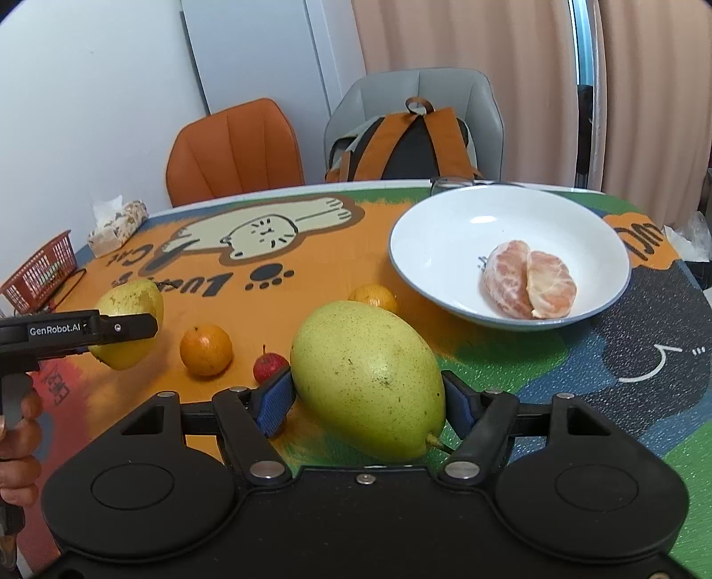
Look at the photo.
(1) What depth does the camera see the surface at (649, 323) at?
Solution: 8 inches
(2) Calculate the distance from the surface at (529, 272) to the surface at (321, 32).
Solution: 41 inches
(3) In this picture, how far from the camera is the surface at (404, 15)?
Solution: 41 inches
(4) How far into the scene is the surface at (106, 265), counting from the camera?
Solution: 19 inches
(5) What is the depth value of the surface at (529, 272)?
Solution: 8 inches
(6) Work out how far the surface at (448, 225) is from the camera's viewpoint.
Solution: 12 inches
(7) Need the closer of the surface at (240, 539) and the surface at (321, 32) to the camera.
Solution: The surface at (240, 539)
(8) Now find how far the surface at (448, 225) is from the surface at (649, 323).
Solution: 8 inches
